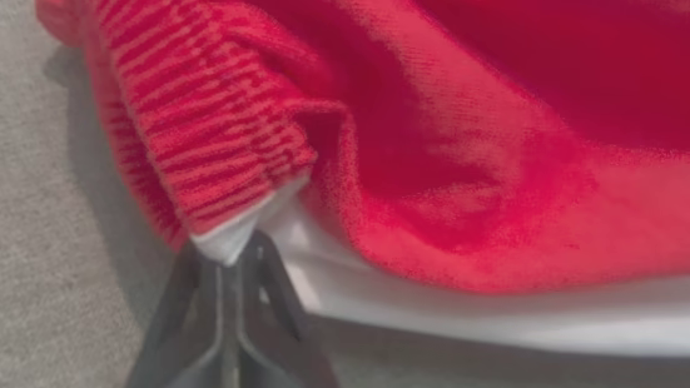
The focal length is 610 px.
Which has more distance from the camera: pixel (54, 61) or pixel (138, 288)?
Pixel (54, 61).
Which has more distance from the camera: pixel (29, 109) or pixel (84, 319)?
Pixel (29, 109).
Depth to pixel (112, 239), please.
12.9 centimetres.
depth from camera for pixel (135, 263)
12.7 centimetres.
If I drew a straight line from pixel (112, 239) to pixel (138, 288), how long would it be?
1.3 centimetres.
Need depth of pixel (55, 203) from the camera.
13.0 centimetres.
